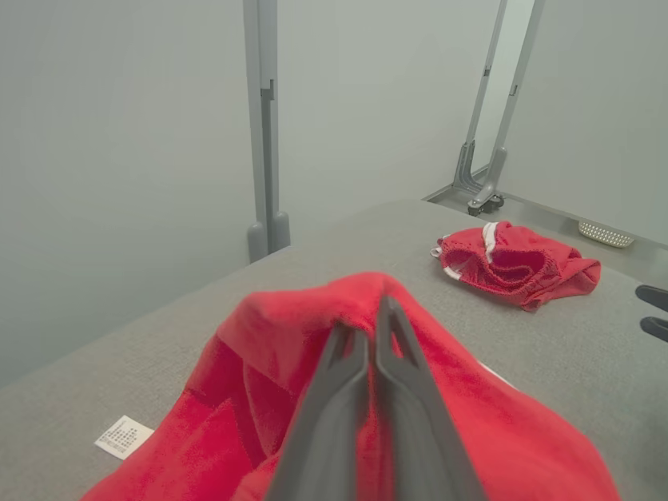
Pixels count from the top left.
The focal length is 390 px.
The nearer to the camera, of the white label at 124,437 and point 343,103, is the white label at 124,437.
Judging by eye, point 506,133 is 135.8 cm from the camera.
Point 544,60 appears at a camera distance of 121.0 cm.
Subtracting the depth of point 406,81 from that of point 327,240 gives -50.0 cm.
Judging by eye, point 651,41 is 104.3 cm from the camera.
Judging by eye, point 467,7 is 108.2 cm from the camera.
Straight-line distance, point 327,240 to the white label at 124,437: 31.2 cm.
